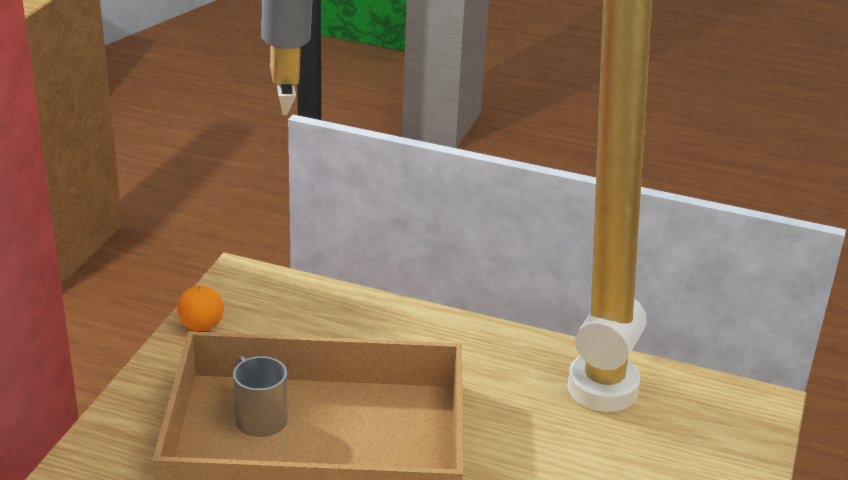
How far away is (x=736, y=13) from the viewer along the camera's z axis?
5.320m

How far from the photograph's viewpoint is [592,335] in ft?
5.905

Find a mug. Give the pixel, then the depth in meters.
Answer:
(260, 395), 1.740 meters

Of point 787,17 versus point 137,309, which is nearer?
point 137,309

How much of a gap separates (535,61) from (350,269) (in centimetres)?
259.5

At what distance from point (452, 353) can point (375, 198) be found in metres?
0.556

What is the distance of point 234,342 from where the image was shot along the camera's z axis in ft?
6.058

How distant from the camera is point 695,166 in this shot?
14.045 ft

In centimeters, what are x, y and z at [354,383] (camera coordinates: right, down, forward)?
(-9.8, 20.2, 188.0)

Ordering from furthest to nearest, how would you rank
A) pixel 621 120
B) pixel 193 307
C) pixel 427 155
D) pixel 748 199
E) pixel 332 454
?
pixel 748 199 → pixel 427 155 → pixel 193 307 → pixel 332 454 → pixel 621 120

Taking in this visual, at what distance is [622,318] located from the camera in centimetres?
179.1

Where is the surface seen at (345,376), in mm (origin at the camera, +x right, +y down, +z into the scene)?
(-110, 192, 1876)

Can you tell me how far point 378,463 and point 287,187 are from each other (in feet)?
7.861

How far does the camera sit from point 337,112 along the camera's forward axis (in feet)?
14.724

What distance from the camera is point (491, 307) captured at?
2378 millimetres

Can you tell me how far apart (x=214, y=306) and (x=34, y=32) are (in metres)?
1.544

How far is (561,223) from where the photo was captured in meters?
2.237

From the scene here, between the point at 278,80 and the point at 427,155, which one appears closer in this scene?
the point at 278,80
